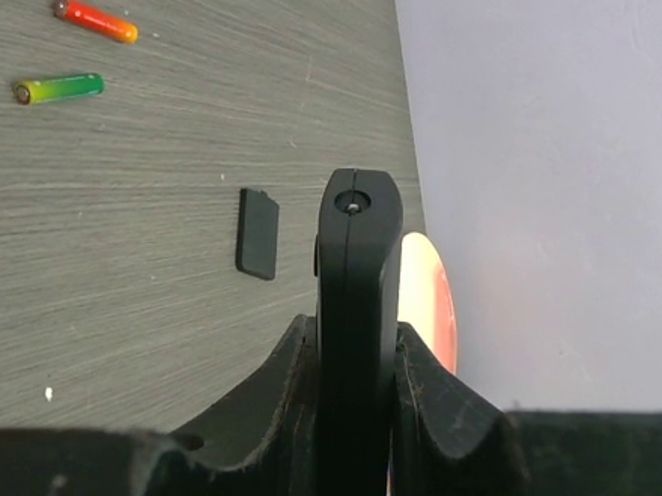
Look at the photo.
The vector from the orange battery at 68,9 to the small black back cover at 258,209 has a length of 17 cm.
